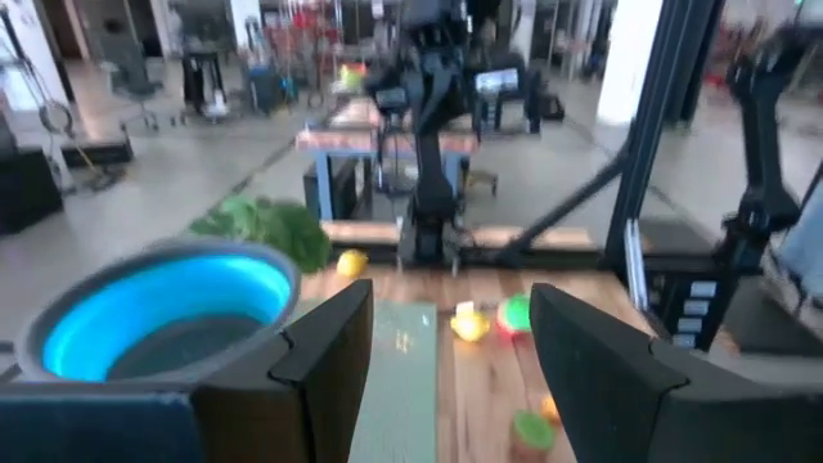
Operator: How far does the blue bowl at column 178, row 309 lie from the point of view of this shot? Answer in centimetres.
Robot: 41.0
Operator: In the image seen by the wrist camera, must the arm shift upward or downward to aim at the blue bowl at column 178, row 309?
Robot: down
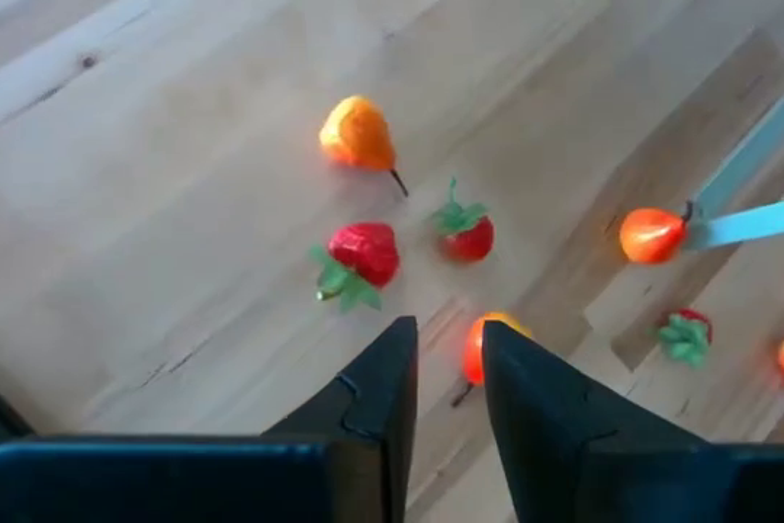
Operator: How far does the red strawberry at column 463, row 223 lie from the point of view of this shot? Answer in centimetres.
Robot: 22.8
